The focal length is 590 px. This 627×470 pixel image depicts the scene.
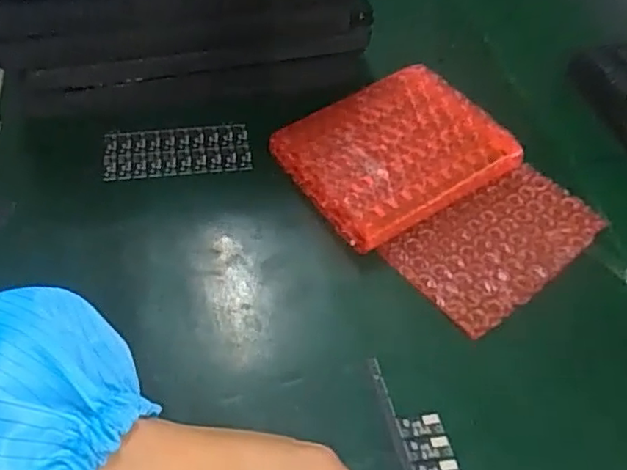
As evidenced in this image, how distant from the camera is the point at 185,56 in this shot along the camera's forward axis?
1.246ft

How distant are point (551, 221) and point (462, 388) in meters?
0.12

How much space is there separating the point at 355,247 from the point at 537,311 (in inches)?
3.81

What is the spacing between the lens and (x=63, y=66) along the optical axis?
35.7 cm

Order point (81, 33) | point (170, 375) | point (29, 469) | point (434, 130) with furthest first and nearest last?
point (434, 130) → point (81, 33) → point (170, 375) → point (29, 469)

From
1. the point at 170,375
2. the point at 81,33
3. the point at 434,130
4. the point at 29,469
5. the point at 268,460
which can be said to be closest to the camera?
the point at 29,469

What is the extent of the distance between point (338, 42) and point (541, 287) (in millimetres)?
196

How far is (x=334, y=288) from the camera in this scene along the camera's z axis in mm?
346

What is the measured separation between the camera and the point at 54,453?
0.20 metres

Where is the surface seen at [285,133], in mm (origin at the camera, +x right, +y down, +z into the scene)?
(-19, -65, 373)

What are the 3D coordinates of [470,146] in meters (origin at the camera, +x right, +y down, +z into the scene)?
(0.090, -0.056, 0.380)

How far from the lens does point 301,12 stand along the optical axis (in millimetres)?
381

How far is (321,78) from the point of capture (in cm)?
42.5

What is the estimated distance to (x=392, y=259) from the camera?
35.8cm

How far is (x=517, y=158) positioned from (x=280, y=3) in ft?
0.58

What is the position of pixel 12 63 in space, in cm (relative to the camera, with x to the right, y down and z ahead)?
(-19.8, -11.3, 34.6)

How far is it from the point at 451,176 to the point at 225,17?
17.0 cm

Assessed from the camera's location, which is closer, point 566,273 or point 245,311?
point 245,311

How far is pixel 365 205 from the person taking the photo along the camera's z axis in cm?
35.0

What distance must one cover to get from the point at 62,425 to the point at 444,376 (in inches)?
7.66

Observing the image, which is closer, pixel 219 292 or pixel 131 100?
pixel 219 292

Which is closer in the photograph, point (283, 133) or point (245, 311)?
point (245, 311)

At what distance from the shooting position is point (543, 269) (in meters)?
0.36
